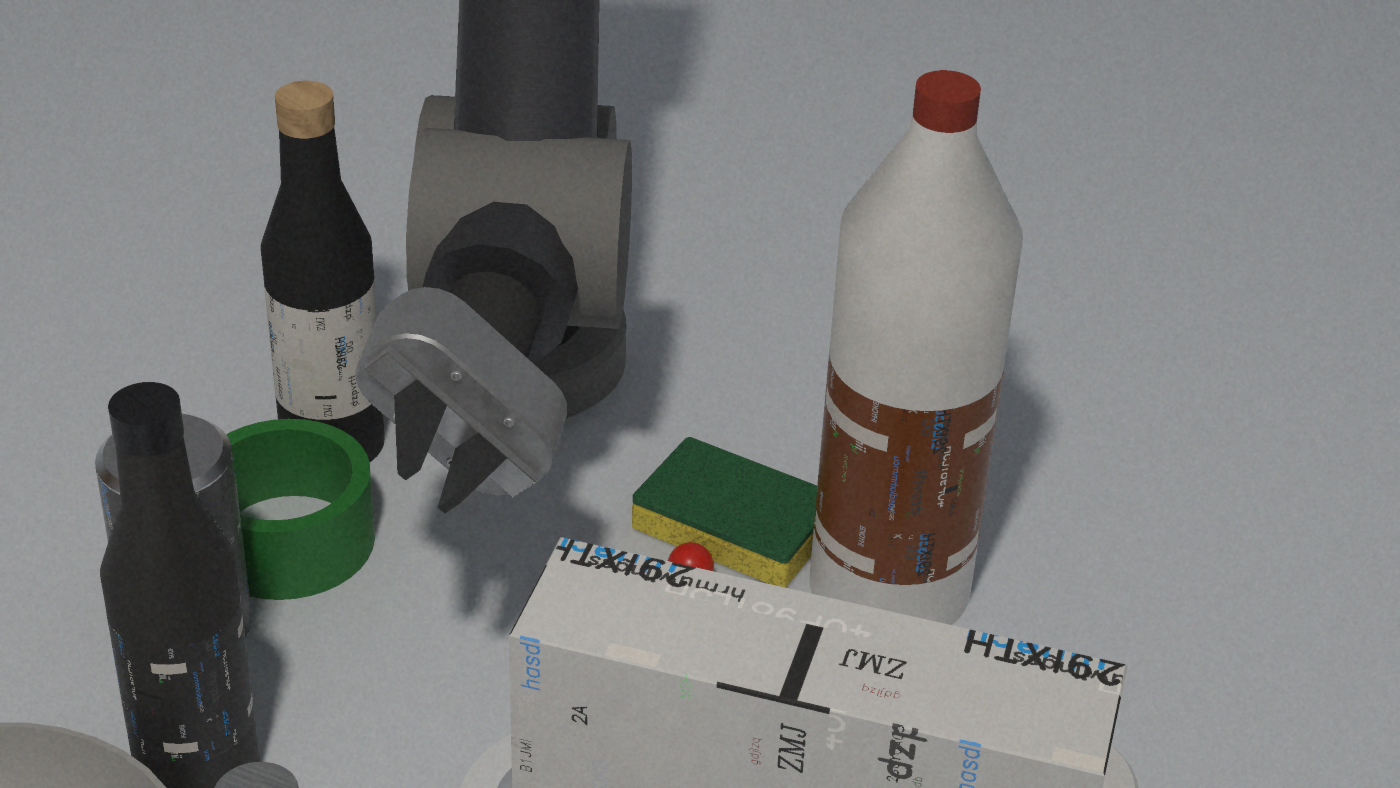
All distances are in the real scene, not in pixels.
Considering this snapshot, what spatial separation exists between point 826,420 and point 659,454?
0.608 ft

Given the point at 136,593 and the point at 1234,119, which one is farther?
the point at 1234,119

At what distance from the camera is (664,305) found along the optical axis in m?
1.427

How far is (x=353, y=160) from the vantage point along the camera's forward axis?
1550 mm

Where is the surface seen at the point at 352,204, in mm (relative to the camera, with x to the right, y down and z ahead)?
(-187, -102, 1210)

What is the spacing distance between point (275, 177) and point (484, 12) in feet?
1.289

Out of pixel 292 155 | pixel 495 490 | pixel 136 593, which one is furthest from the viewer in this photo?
pixel 292 155

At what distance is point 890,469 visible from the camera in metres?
1.123

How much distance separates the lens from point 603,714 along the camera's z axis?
0.764 metres

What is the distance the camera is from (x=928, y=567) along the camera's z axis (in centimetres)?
116.4

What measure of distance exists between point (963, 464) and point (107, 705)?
448 millimetres

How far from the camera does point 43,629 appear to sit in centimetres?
117.7

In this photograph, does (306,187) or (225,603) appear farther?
(306,187)

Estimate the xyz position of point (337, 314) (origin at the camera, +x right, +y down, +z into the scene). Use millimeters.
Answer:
(-196, -43, 1219)

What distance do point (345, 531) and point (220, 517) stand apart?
98 millimetres

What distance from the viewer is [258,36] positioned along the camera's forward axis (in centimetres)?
168.2

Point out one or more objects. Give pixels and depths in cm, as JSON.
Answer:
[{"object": "sponge", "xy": [729, 510], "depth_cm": 123.3}]

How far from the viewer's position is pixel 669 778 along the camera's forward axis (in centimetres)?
77.3
